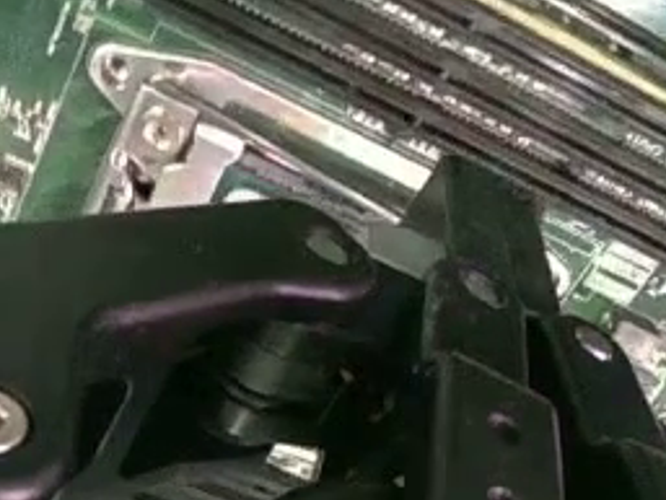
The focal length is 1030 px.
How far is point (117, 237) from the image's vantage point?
0.101 metres

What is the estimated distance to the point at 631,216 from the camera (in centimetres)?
20.1

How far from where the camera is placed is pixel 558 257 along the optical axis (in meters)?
0.210

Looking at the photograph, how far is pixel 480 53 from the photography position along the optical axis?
0.189m

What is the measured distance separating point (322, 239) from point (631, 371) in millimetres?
43

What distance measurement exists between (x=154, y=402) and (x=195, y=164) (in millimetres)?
93

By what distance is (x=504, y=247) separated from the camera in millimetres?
143

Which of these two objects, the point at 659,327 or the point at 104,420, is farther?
the point at 659,327

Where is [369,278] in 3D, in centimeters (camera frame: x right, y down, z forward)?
(0.4, 0.3, 11.5)

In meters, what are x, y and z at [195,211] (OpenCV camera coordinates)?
(-0.015, -0.004, 0.111)

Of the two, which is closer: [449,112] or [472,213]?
[472,213]

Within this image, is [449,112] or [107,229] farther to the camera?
[449,112]

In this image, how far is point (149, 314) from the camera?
0.094m

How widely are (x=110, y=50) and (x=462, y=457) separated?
0.131 m

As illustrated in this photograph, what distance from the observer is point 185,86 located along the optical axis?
196mm

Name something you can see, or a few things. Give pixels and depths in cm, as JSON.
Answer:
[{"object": "socket", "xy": [159, 136], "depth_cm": 19.7}]

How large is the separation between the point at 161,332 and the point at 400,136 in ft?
0.360

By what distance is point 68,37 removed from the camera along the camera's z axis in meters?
0.194
